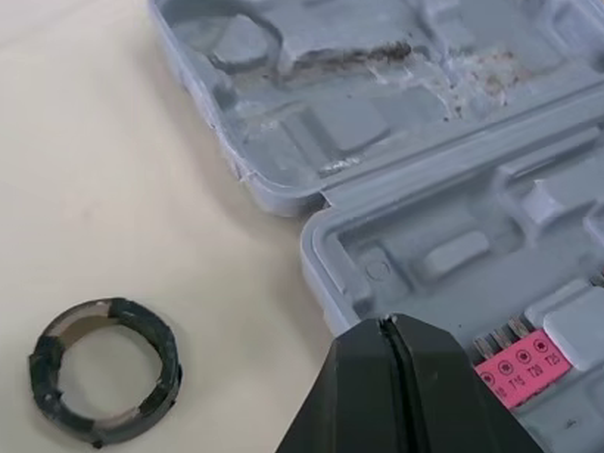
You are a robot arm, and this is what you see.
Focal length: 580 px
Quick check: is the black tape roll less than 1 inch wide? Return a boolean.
False
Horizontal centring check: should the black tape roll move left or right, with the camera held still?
right
